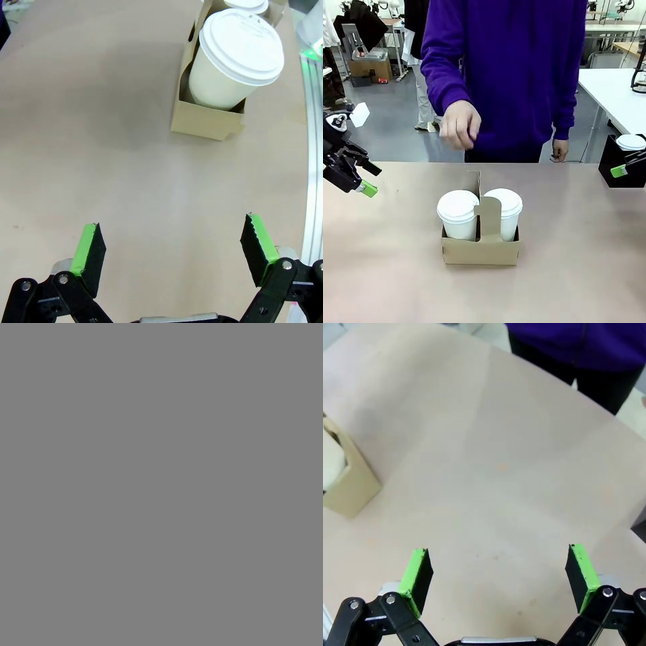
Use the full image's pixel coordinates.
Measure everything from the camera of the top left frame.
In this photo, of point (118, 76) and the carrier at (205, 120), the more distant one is point (118, 76).
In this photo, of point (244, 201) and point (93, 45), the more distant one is point (93, 45).
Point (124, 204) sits 33.3 cm from the camera.
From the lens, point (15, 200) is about 32.1 cm away.
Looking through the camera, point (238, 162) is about 36.1 cm away.
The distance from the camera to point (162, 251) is 31.8 cm.
